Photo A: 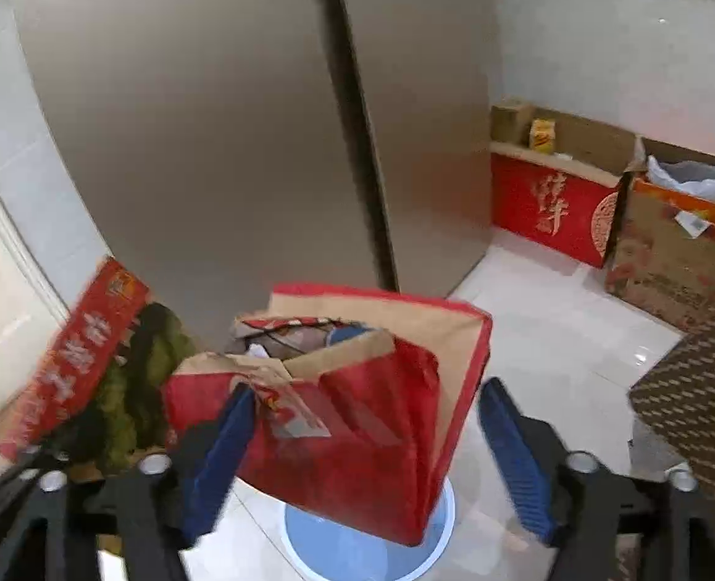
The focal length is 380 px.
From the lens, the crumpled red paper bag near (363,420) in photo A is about 3.9 inches away.
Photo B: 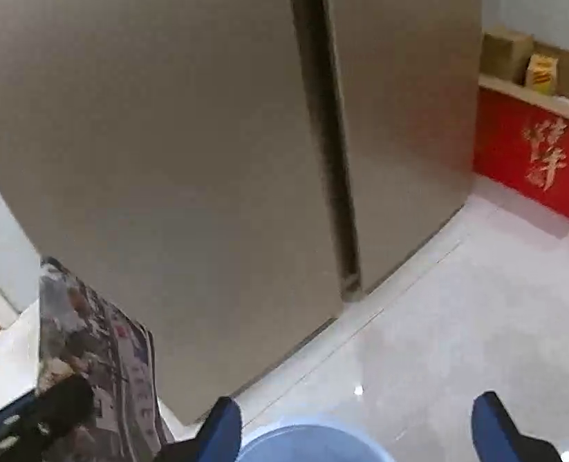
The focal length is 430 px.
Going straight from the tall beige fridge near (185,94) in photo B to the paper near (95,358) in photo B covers 13.9 inches.
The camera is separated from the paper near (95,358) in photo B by 7.6 inches.
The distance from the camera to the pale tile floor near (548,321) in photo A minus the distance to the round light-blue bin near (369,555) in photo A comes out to 14.7 inches.
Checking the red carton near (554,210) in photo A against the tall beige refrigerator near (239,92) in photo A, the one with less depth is the tall beige refrigerator.
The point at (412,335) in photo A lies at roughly 4.4 inches from the camera.
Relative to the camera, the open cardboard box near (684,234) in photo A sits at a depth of 26.4 inches.
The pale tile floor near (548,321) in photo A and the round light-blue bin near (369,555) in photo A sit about 28.9 inches from each other.
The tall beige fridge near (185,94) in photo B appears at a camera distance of 18.5 inches.
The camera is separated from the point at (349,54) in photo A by 21.7 inches.
